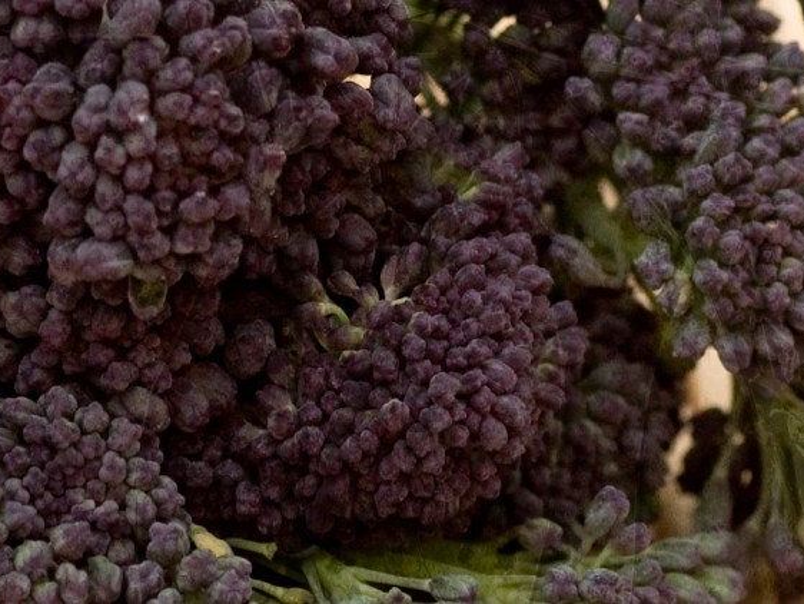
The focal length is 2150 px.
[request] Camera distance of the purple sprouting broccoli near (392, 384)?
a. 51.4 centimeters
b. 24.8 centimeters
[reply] b. 24.8 centimeters
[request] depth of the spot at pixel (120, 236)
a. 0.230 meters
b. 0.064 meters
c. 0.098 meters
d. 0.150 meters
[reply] a. 0.230 meters
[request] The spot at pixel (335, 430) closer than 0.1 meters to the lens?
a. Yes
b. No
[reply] b. No
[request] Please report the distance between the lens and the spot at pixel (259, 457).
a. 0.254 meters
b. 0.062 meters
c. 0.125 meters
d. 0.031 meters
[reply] a. 0.254 meters
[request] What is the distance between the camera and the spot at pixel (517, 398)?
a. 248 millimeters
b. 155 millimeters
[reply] a. 248 millimeters
